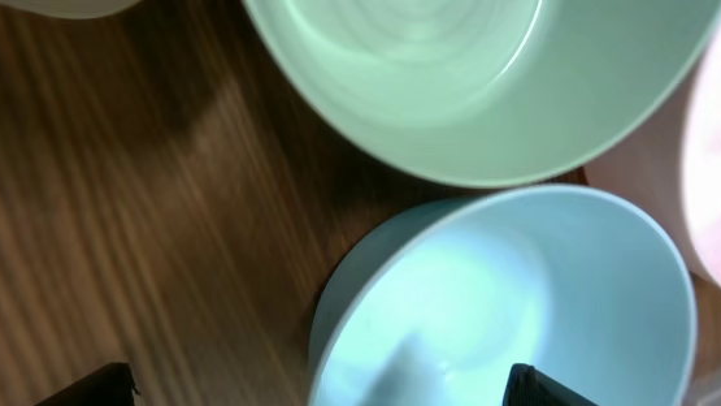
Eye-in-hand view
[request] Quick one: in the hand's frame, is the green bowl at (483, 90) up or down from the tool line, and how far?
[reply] up by 5.4 centimetres
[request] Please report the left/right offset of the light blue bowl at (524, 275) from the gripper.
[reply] right by 7.6 centimetres
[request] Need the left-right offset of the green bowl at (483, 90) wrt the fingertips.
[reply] right by 5.4 centimetres
